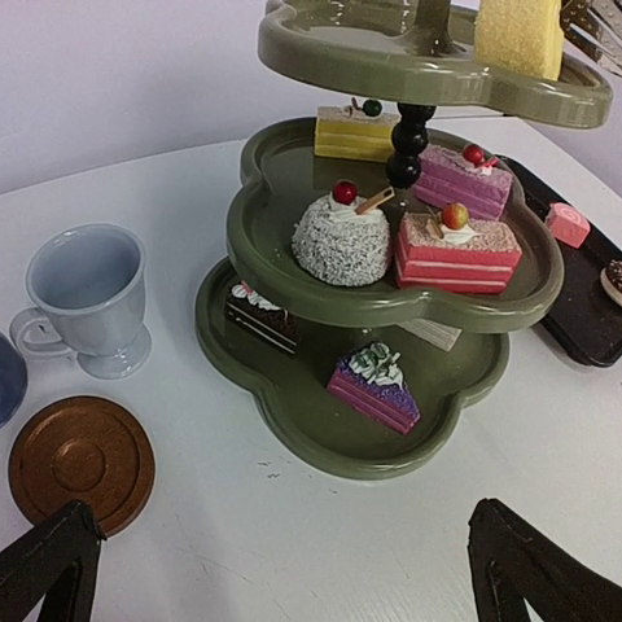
fingertip plane to the brown saucer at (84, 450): 146 millimetres.
sideways alignment to the brown saucer: 145 millimetres to the left.
the olive-green three-tier stand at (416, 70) z-depth: 142 millimetres.
fingertip-to-olive-green three-tier stand lateral offset: 48 millimetres to the right.
gripper-frame vertical shift to the olive-green three-tier stand: 104 millimetres up.
